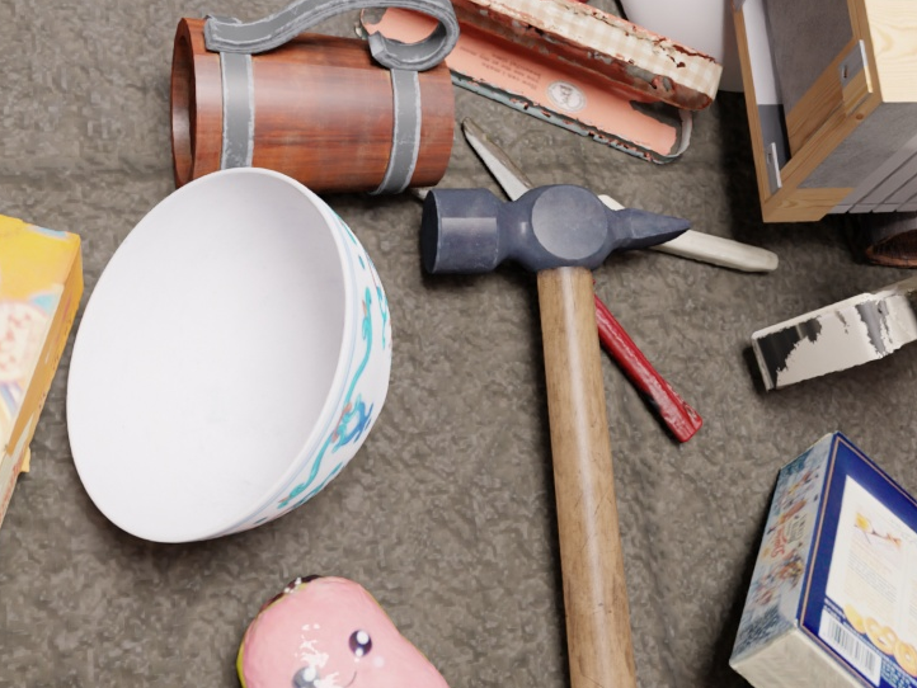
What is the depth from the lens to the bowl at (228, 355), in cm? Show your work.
Edge pixels: (223, 169), (223, 536)
Physical span across the line of sight ≈ 14.8 cm
Span in the image = 536 - 169 = 367 px
Focal length ≈ 1170 px
Depth = focal length × physical span / span in the image = 1170 × 14.8 / 367 = 47.2 cm
